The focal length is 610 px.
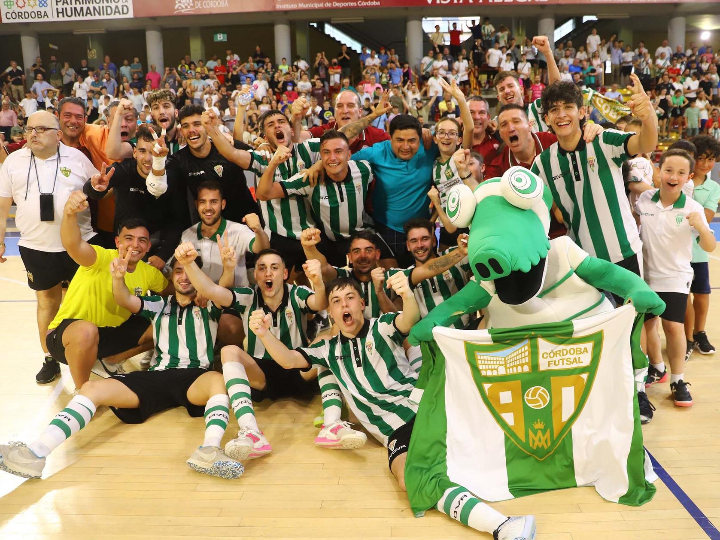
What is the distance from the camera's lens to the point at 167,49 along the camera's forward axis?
23.2m

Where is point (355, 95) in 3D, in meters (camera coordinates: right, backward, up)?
(-0.04, -5.21, 1.50)

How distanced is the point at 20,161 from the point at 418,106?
12104mm

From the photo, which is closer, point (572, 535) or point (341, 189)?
point (572, 535)

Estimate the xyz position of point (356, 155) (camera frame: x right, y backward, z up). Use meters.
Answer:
(-0.02, -4.92, 0.93)

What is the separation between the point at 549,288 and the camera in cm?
309

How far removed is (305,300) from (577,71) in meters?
16.2

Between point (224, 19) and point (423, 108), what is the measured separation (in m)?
8.72

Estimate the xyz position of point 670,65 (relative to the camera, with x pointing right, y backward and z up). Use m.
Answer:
(9.20, -17.63, 6.08)

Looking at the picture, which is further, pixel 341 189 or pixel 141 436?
pixel 341 189

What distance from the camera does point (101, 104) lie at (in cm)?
1749

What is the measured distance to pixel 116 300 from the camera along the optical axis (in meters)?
3.99

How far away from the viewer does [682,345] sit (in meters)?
3.85

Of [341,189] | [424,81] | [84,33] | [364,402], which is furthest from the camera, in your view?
[84,33]

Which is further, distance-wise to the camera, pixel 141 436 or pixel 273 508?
pixel 141 436

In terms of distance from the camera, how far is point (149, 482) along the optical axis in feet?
10.8

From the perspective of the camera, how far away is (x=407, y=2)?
59.7 feet

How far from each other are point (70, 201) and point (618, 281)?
3.36 m

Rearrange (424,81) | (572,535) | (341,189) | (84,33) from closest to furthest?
(572,535) < (341,189) < (424,81) < (84,33)

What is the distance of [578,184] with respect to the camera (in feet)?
12.1

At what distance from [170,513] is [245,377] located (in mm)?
958

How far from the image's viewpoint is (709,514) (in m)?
2.75

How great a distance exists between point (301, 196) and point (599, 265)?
2.46 meters
